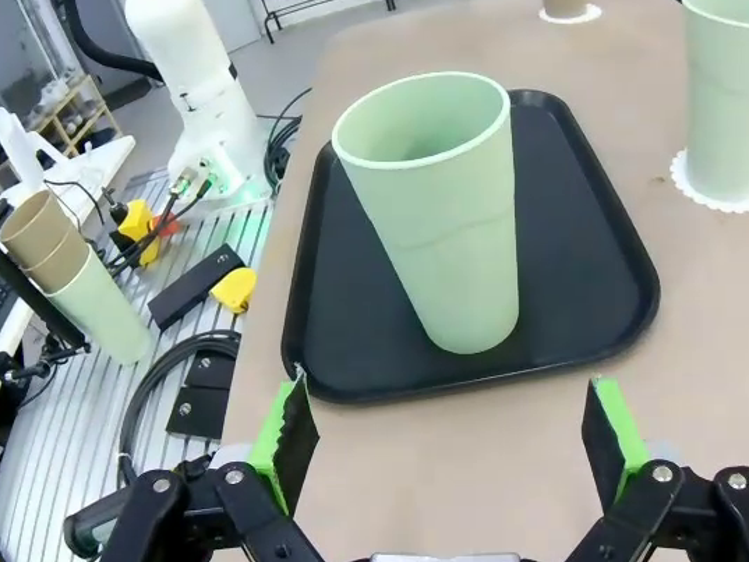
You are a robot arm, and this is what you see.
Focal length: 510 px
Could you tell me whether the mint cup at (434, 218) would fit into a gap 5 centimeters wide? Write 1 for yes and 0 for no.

0

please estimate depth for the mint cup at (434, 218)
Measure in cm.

Maybe 22.7 centimeters.

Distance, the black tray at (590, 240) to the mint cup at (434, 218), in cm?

Estimated: 18.2 centimeters.

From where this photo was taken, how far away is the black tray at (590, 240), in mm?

It's roughly 368 millimeters from the lens.

